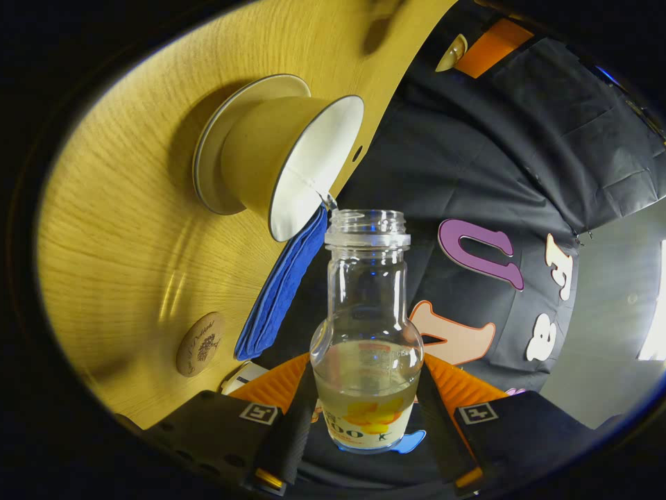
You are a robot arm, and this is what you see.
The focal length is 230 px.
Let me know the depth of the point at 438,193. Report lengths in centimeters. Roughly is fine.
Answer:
Looks like 64 cm.
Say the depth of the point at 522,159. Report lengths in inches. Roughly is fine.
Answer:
It's roughly 21 in from the lens.
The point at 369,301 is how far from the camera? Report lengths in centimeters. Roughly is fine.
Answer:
That's 9 cm.
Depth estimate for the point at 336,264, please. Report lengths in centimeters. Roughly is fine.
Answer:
Somewhere near 10 cm.
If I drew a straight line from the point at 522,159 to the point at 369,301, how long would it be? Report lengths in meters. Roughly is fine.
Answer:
Approximately 0.89 m.
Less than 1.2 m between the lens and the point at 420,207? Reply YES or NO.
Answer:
YES
